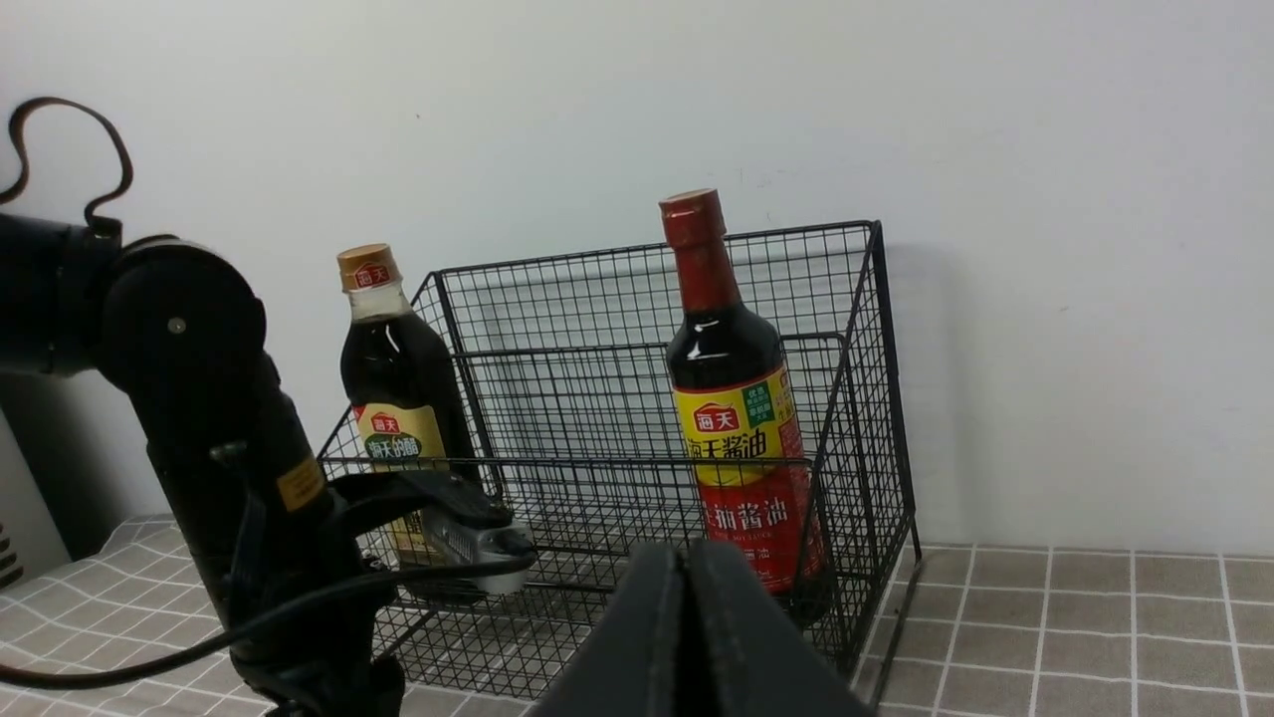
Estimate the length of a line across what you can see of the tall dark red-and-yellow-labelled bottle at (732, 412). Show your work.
True span ≈ 6.4 cm
Endpoints: (681, 424), (792, 398)
Apparent span = √((792 - 681)² + (424 - 398)²) = 114 px
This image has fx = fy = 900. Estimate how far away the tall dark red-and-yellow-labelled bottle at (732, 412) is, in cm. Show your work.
Distance from the camera = focal length × true span / apparent span = 900 × 6.4 / 114 = 50.5 cm
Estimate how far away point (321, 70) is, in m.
0.717
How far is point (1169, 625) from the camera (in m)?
0.528
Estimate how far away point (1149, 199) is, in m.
0.519
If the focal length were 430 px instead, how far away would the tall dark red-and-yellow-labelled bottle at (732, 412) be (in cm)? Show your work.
Distance from the camera = focal length × true span / apparent span = 430 × 6.4 / 114 = 24.1 cm
